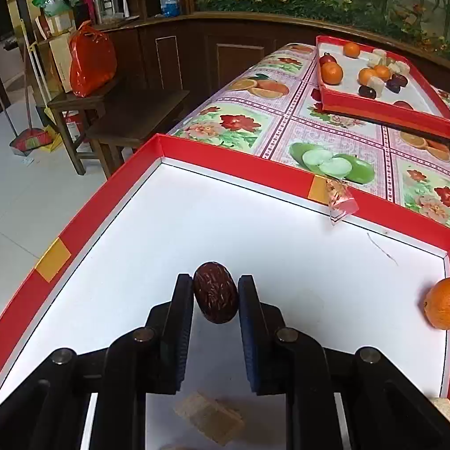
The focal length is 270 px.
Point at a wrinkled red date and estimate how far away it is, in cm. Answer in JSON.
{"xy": [214, 287], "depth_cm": 11.3}
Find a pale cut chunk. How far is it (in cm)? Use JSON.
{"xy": [219, 423], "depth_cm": 8.6}
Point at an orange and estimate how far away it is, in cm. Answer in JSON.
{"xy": [443, 295], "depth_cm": 11.6}
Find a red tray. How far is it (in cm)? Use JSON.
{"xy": [431, 119], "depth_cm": 24.7}
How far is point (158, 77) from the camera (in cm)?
124.5
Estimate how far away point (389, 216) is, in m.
0.168
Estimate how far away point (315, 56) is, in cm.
44.4
